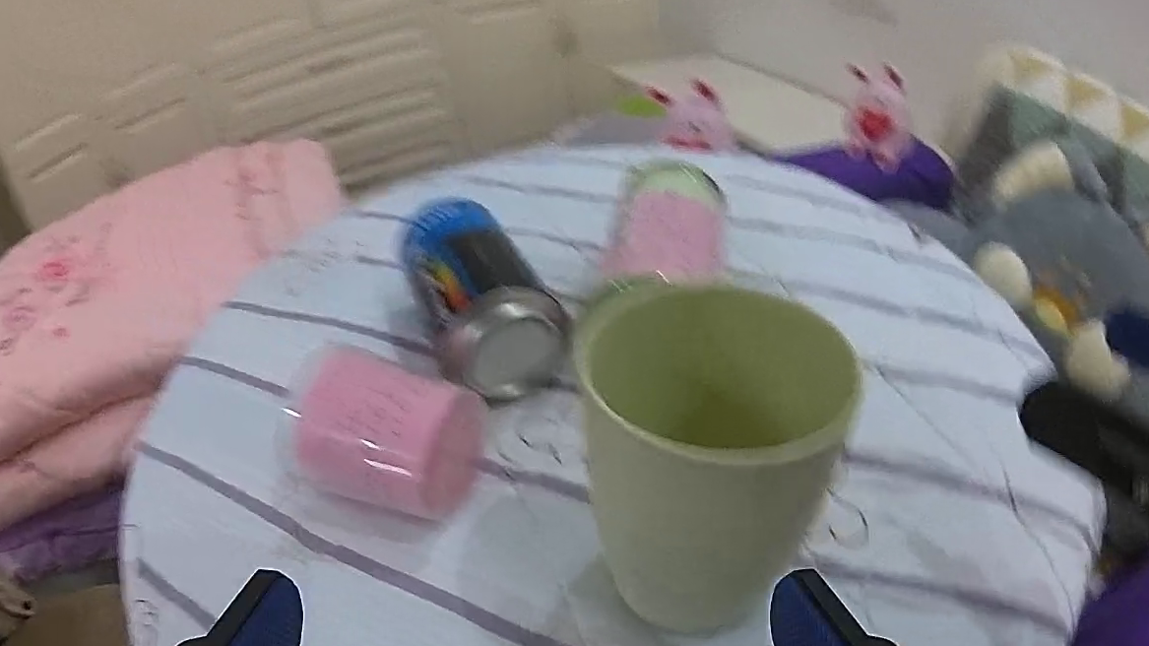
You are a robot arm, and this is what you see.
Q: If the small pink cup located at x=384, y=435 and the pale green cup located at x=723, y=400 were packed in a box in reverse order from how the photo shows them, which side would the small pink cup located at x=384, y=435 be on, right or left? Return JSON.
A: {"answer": "right"}
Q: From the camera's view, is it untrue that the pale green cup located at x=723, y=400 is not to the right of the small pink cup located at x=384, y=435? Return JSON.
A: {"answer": "yes"}
